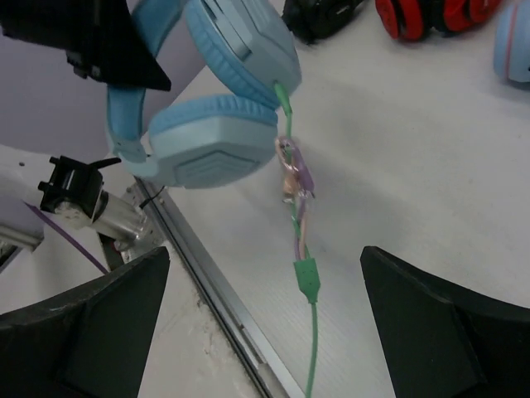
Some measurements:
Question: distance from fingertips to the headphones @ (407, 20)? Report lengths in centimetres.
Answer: 40.4 cm

